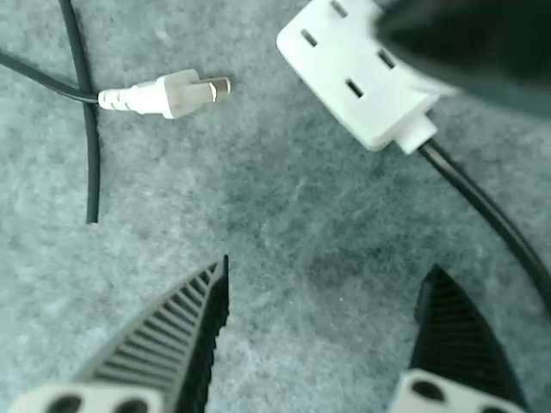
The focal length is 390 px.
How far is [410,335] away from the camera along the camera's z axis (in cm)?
12.4

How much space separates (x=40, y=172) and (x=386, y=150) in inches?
4.90

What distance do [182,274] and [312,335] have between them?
0.049 m

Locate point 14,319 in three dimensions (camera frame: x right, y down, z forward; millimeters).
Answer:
(-102, 47, 157)

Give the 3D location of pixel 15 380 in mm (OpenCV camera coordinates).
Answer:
(-104, 73, 161)

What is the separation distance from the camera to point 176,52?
0.133m

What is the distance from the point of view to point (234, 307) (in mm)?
135

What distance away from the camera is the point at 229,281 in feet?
0.419

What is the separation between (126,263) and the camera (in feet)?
0.471

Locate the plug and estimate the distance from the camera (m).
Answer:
[169, 94], 0.123 m

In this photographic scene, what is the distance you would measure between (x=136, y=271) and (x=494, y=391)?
0.377 ft

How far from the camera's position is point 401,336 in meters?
0.124

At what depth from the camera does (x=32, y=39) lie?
0.468 ft

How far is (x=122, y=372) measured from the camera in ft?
0.266

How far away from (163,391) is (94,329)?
0.086 metres
